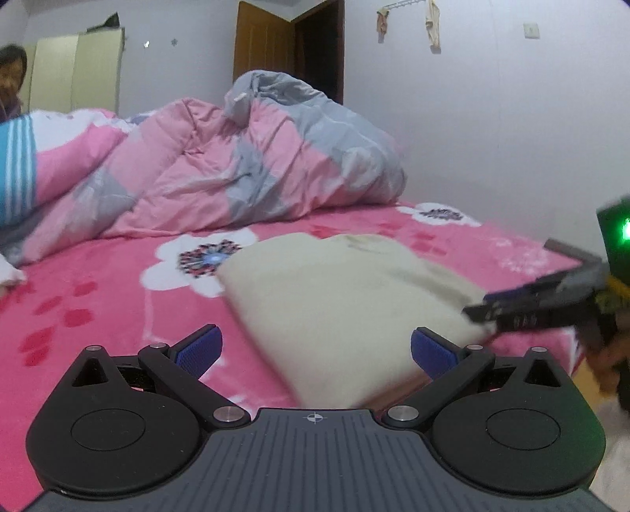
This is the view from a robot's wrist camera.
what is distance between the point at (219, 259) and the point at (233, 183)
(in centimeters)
22.4 centimeters
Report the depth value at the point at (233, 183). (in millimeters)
591 millimeters
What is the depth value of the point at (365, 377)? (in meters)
0.162 meters
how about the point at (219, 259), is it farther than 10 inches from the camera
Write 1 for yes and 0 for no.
1
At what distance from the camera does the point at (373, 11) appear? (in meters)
1.481 meters
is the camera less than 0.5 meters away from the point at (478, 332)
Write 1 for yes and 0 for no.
1
